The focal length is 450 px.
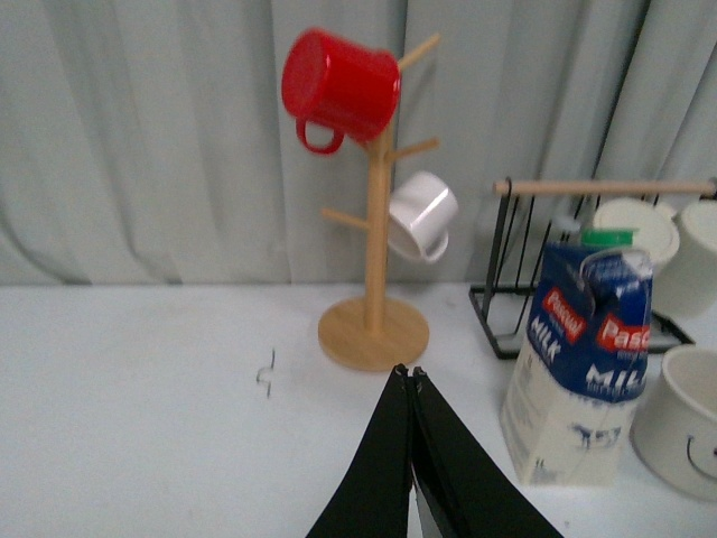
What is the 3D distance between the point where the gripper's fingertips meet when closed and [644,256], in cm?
23.1

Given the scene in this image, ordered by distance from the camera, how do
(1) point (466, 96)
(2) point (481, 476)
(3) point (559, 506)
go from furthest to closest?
(1) point (466, 96) > (3) point (559, 506) > (2) point (481, 476)

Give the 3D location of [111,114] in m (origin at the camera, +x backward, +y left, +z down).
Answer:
(-0.452, 0.252, -0.164)

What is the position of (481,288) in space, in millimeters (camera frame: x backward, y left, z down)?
(-591, -162, 17)

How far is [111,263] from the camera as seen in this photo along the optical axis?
0.558 metres

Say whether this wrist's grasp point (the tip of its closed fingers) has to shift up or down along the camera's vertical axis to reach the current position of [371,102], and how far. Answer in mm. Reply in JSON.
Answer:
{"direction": "up", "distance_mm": 150}

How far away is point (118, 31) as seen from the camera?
1.341 feet

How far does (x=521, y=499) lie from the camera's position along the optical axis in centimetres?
6.4

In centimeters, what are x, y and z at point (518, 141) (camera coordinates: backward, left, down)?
(-49.2, -17.6, -14.8)

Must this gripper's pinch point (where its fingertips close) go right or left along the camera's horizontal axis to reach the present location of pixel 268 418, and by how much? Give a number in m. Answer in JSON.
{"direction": "left", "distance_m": 0.091}

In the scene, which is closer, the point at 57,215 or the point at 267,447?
the point at 267,447

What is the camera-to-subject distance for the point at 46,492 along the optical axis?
0.341 metres

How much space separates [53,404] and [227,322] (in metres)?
0.187

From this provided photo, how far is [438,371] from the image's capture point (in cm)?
46.7

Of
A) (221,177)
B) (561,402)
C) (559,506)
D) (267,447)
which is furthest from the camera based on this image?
(221,177)

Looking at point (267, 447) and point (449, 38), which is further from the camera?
point (449, 38)

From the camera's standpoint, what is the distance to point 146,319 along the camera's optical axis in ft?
1.738

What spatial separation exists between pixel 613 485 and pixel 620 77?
40.2 centimetres

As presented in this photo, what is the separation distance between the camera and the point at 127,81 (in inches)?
17.04

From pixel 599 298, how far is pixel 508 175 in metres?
0.287

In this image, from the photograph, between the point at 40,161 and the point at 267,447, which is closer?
the point at 267,447

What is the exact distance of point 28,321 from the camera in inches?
20.56

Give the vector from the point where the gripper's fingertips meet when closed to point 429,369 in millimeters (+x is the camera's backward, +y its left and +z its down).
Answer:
(-367, -66, 76)

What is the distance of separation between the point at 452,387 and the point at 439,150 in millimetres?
247

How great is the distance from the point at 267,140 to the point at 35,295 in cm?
37.3

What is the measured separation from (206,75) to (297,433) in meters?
0.347

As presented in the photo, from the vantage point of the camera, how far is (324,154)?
0.378 meters
